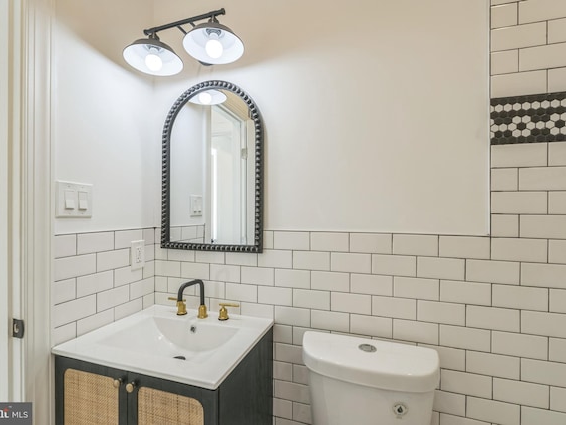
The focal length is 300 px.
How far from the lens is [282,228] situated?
1.28 metres

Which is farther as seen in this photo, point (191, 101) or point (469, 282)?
point (191, 101)

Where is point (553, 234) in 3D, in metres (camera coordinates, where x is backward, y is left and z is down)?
(-0.97, -0.88, 0.07)

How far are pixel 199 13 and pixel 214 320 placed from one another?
140cm

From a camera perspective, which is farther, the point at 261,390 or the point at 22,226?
the point at 261,390

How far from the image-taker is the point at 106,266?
1.22 meters

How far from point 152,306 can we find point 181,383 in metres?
0.70

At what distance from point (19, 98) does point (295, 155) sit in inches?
37.4

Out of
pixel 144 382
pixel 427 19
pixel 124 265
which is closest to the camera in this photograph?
pixel 144 382

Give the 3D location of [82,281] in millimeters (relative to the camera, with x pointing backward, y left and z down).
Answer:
(-1128, 756, 261)

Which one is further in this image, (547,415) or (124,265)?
(124,265)

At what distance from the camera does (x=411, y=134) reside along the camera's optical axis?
1118 mm

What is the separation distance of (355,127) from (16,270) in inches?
50.1

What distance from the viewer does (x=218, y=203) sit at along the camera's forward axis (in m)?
1.38

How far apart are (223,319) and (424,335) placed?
791mm

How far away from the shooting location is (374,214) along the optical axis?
1.16 meters

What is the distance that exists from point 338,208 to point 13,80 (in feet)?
3.88

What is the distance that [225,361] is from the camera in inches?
36.8

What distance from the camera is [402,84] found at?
3.70 ft

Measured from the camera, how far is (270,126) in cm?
130

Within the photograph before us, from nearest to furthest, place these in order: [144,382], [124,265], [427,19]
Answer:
[144,382] < [427,19] < [124,265]

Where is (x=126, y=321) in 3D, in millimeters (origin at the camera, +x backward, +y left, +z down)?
(-1281, 671, 467)

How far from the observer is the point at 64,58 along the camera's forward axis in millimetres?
1077
